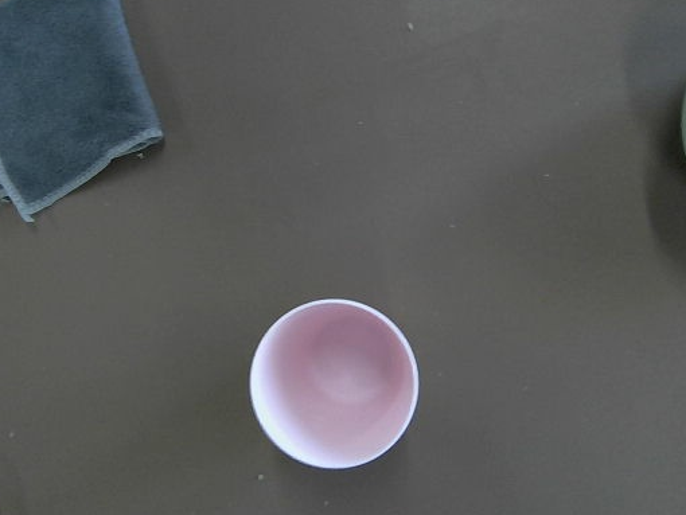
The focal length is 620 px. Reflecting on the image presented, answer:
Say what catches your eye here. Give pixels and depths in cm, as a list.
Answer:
- pink cup (334, 383): 36.5 cm

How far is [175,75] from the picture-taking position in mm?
380

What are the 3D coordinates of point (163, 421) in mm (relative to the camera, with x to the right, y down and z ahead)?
(-110, 101, 381)

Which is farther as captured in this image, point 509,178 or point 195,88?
point 195,88

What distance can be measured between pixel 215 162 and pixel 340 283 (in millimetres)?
106

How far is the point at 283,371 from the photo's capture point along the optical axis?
1.059ft

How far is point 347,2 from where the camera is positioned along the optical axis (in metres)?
0.37

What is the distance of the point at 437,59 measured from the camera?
36.0cm

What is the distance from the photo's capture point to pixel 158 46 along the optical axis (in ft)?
1.25

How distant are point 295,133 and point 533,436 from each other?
0.726ft

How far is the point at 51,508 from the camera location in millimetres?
390

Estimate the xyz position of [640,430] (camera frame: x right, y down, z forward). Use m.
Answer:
(0.163, 0.095, 0.346)

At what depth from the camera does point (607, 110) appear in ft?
1.14

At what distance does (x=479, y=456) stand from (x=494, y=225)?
5.18 inches

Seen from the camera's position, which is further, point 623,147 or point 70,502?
point 70,502

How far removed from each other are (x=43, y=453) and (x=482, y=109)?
34.3cm

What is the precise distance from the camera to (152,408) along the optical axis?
38.2 cm
